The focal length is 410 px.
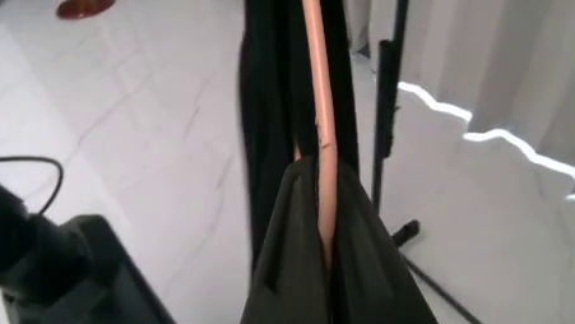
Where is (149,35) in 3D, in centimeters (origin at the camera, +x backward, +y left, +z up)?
(-247.3, 82.5, 76.3)

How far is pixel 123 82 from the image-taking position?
2143mm

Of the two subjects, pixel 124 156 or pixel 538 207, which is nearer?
pixel 538 207

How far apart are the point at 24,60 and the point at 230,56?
4.299 feet

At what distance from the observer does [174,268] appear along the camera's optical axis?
1319 millimetres

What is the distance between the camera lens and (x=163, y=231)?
1430 mm

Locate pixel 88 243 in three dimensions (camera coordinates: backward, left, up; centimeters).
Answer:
(-48.8, 24.1, -9.8)

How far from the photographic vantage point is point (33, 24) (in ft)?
9.190

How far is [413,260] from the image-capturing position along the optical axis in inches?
49.99

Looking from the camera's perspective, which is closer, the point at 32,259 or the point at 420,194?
the point at 32,259

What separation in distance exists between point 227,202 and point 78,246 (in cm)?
102.8

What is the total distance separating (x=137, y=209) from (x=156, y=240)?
176mm

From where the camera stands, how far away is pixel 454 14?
4.918 ft

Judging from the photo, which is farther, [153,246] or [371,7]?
[371,7]

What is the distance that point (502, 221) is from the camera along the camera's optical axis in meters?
1.338

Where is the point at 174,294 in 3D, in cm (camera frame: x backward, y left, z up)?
(-125.2, 35.1, -40.8)

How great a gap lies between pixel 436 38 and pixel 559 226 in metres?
0.818

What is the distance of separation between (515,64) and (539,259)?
0.659 meters

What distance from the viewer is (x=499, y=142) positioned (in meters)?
1.577

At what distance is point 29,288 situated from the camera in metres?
0.426

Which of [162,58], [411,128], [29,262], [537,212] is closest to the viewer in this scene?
[29,262]

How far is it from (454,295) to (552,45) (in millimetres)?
838

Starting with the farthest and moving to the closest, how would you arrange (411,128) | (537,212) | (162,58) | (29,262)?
(162,58)
(411,128)
(537,212)
(29,262)
